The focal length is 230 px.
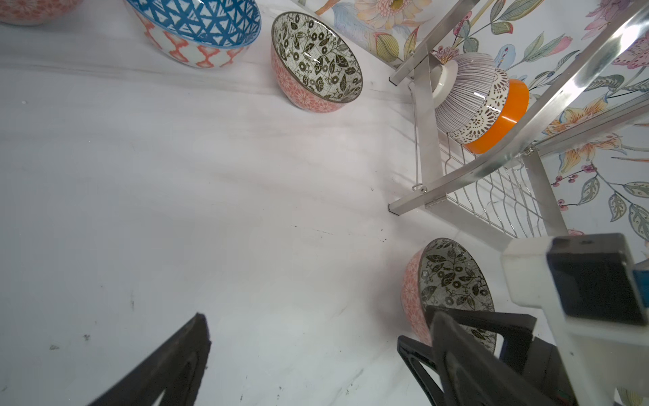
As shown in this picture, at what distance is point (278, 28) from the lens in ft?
0.814

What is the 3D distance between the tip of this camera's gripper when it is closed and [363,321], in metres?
0.162

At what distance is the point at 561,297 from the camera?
0.111m

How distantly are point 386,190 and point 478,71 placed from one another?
0.645 ft

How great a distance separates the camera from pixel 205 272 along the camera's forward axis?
18.0cm

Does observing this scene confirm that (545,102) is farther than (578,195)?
No

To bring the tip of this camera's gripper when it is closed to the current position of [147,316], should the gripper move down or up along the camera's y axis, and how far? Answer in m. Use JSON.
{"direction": "down", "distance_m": 0.025}

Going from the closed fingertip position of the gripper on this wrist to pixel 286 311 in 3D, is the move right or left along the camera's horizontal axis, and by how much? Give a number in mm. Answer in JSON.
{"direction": "left", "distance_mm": 30}

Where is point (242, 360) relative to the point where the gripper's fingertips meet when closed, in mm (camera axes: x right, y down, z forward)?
(-59, 65, 79)

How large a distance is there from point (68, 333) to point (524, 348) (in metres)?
0.299

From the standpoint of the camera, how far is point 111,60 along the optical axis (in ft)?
0.656

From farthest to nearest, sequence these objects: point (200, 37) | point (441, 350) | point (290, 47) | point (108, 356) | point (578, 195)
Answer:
point (578, 195) > point (290, 47) > point (200, 37) > point (108, 356) > point (441, 350)

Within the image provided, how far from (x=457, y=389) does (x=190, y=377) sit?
0.096 meters

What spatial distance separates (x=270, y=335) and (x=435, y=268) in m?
0.208

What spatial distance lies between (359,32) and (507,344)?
1.652ft

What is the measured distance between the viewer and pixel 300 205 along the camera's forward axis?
0.803 ft

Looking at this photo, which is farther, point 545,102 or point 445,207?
point 445,207

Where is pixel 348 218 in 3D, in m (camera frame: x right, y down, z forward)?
(0.032, 0.024, 0.270)

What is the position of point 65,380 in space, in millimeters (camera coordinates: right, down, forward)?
(-145, 97, 129)

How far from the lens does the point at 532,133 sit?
0.193 metres

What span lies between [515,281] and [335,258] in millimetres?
151

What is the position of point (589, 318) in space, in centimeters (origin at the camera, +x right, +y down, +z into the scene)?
(12.4, 5.3, 10.5)

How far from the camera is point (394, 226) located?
11.99 inches

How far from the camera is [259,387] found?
0.563 feet

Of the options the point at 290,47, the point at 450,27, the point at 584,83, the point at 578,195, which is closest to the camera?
the point at 584,83

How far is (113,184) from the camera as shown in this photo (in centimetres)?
17.1

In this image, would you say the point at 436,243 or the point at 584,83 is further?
the point at 436,243
